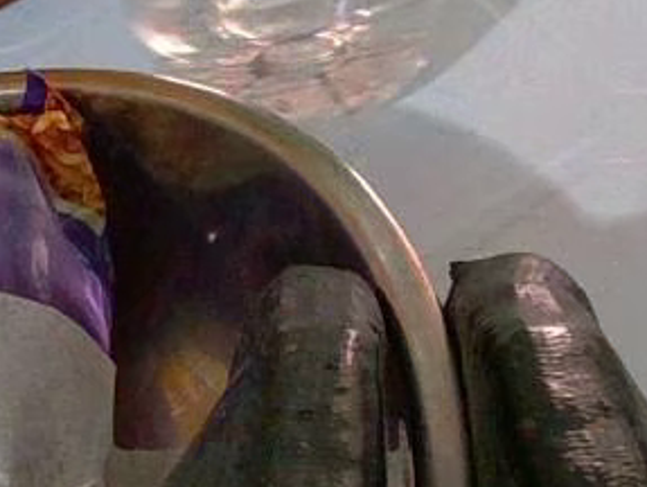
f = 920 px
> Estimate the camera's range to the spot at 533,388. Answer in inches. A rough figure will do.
~3 in
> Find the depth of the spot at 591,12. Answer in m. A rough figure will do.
~0.19 m
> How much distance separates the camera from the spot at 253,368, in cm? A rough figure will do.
~8 cm
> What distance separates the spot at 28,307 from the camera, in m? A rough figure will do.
~0.11 m
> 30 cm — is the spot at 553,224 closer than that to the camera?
yes
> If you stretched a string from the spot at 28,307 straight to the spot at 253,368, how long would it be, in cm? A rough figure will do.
~5 cm
